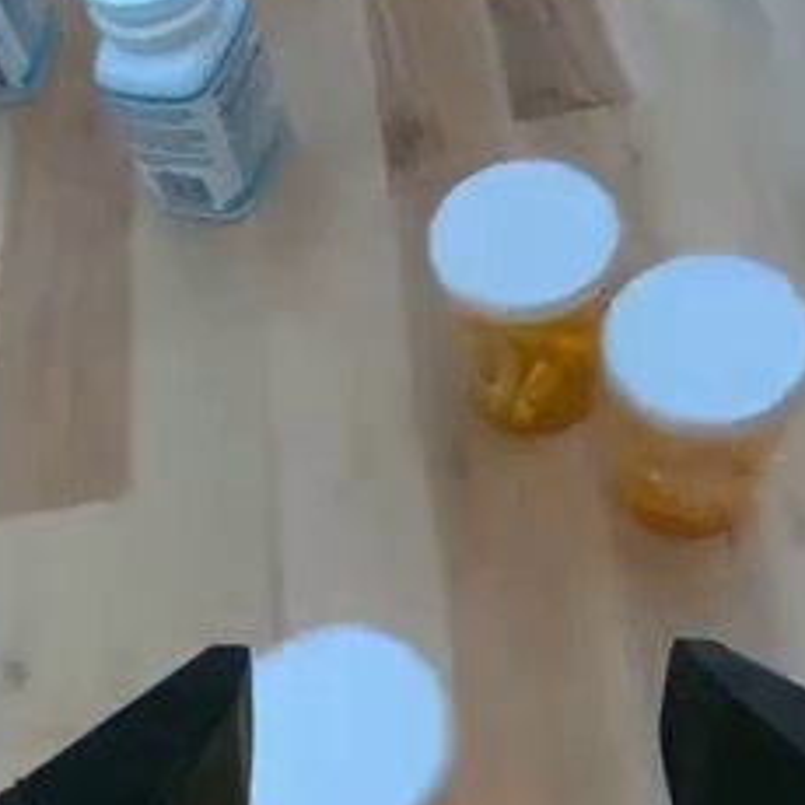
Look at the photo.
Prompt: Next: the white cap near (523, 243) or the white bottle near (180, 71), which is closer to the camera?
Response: the white cap

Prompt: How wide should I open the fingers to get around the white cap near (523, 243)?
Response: 45 mm

